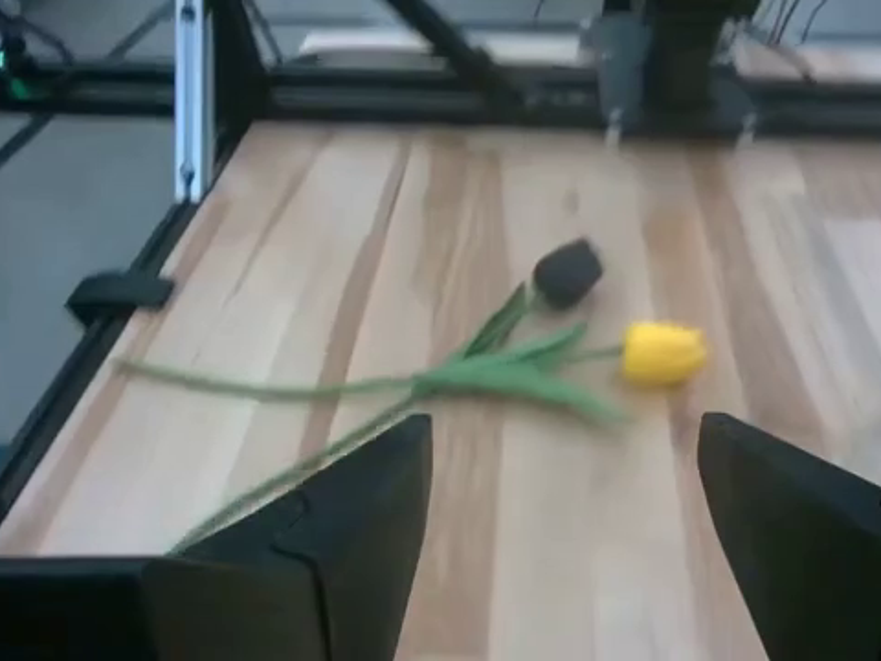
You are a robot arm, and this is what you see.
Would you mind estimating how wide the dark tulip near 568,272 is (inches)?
Side to side, the width of the dark tulip near 568,272 is about 1.6 inches.
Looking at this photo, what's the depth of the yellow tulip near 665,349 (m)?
The camera sees the yellow tulip near 665,349 at a depth of 0.310 meters.
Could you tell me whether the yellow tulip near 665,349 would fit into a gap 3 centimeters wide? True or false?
False
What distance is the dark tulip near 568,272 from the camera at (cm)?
The camera is separated from the dark tulip near 568,272 by 35.2 centimeters.
